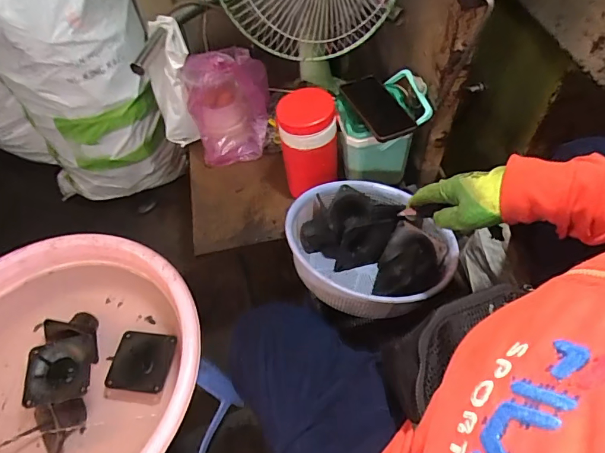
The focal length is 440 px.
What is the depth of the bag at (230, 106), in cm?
93.0
